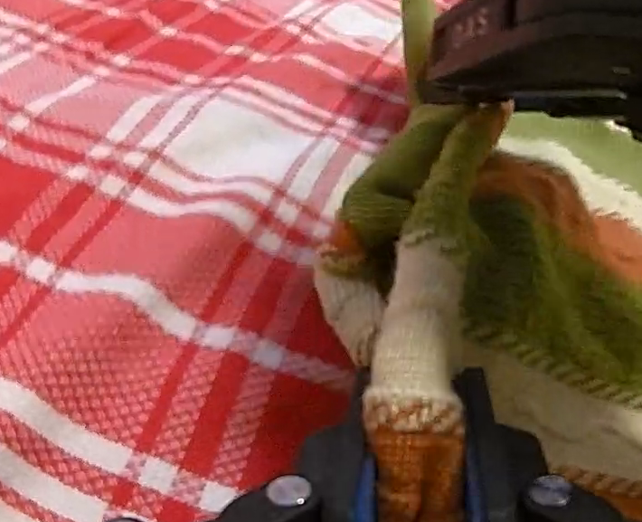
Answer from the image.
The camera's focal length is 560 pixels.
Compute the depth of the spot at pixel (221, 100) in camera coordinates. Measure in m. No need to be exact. 0.21 m
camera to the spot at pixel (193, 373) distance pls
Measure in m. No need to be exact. 0.13 m
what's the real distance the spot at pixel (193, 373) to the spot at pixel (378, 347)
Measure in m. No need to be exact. 0.05 m
